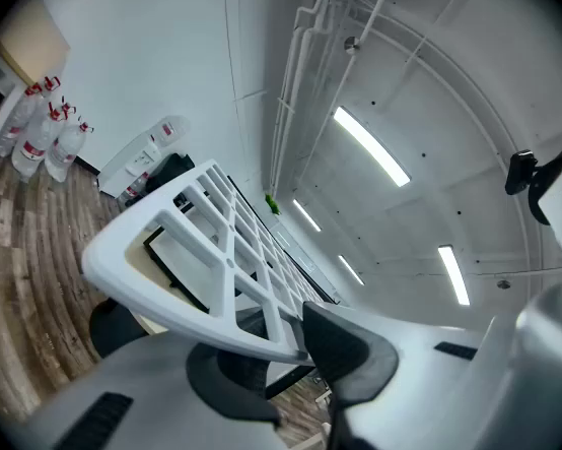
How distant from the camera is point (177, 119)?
1572mm

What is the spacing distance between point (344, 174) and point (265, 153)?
2125 millimetres

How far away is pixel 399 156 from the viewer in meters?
2.10

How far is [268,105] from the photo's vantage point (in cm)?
257.7

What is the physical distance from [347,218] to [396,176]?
10.025 feet

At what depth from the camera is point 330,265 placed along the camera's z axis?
5388mm

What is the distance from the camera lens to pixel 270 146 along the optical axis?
3.82 meters

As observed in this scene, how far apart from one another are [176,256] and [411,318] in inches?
208.75

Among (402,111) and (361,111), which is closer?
(402,111)

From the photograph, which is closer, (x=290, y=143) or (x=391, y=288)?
(x=290, y=143)

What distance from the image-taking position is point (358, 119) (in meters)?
1.52

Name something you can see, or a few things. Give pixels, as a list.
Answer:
- white ceiling (419,94)

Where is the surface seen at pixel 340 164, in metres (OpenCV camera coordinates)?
(1.411, -1.475, 3.405)

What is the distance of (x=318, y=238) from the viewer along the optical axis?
5620 millimetres

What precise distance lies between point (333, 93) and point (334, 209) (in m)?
3.27

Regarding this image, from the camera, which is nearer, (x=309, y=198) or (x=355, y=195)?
(x=355, y=195)

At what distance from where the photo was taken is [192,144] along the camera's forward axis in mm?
2245

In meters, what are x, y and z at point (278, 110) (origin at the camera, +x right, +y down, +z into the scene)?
(-0.060, -2.063, 2.404)
